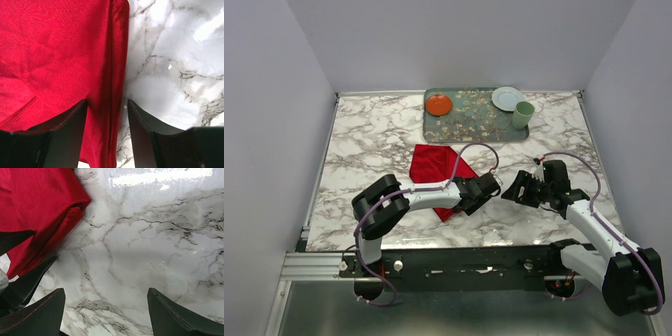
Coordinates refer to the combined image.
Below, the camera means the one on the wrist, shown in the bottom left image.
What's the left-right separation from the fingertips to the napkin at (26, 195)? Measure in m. That's 0.118 meters left.
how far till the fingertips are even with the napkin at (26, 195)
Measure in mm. Around 171 millimeters to go.
